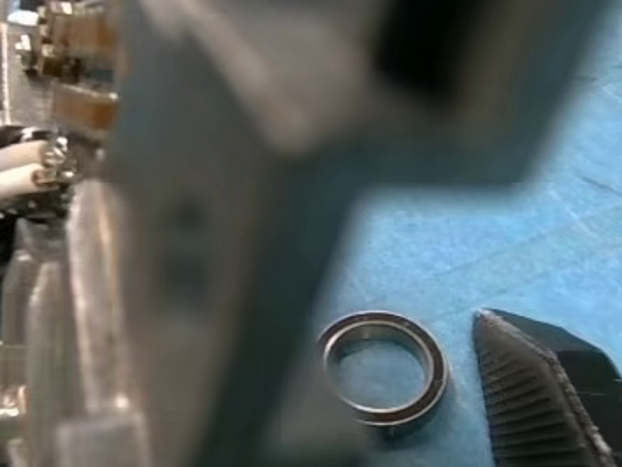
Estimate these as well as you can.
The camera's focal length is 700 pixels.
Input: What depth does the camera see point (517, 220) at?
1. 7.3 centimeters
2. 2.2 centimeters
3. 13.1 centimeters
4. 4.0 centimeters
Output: 3
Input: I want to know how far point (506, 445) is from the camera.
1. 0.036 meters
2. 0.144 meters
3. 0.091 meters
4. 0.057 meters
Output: 3
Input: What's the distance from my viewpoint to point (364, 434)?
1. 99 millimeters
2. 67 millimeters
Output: 1
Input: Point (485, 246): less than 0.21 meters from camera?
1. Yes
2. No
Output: 1
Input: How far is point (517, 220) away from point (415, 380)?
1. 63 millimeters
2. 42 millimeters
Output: 2
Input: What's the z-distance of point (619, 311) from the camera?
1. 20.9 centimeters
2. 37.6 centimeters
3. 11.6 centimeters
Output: 3
